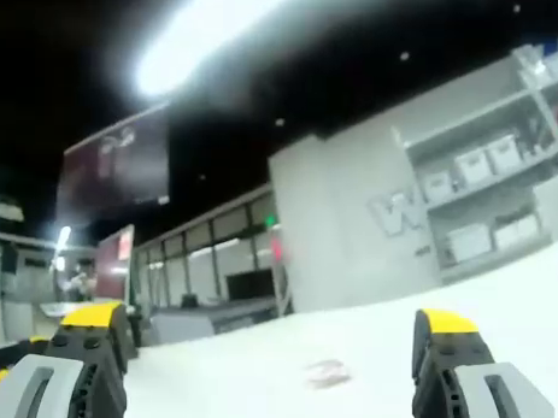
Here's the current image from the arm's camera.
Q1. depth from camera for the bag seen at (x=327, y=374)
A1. Approximately 31.3cm.

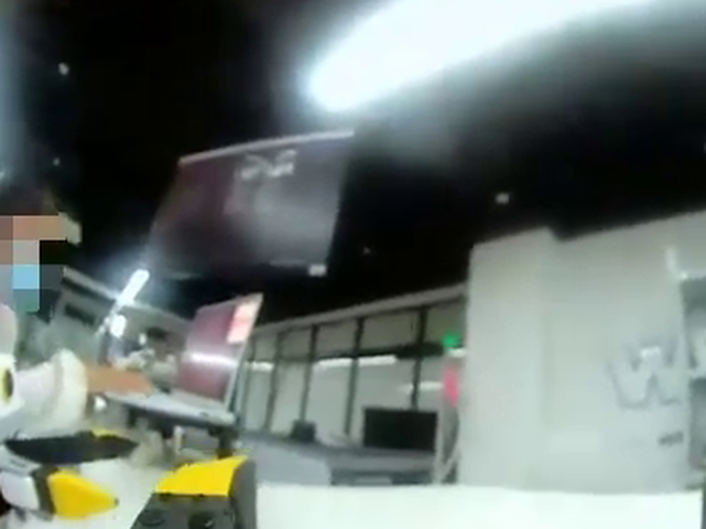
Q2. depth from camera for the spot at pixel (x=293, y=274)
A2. Approximately 79.0cm.

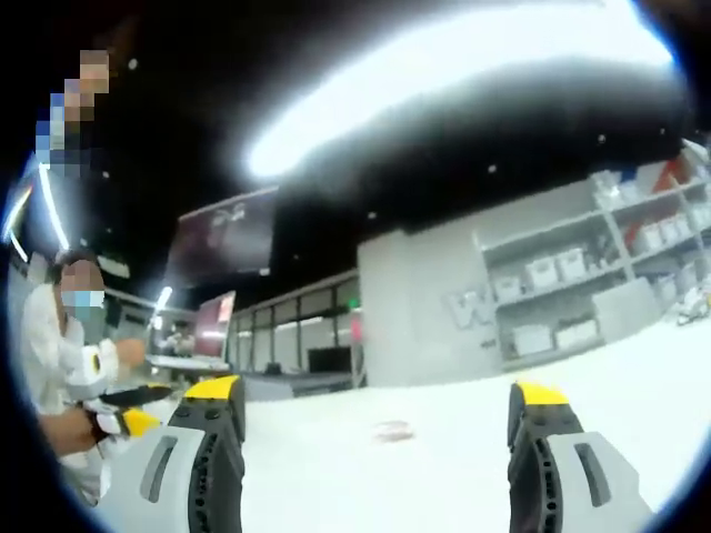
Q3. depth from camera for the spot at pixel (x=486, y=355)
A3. Approximately 246.5cm.

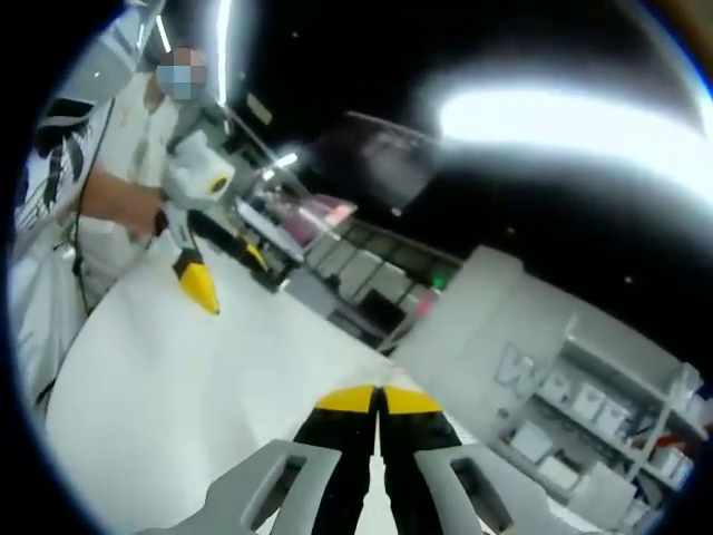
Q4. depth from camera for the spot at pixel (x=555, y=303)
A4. Approximately 248.5cm.

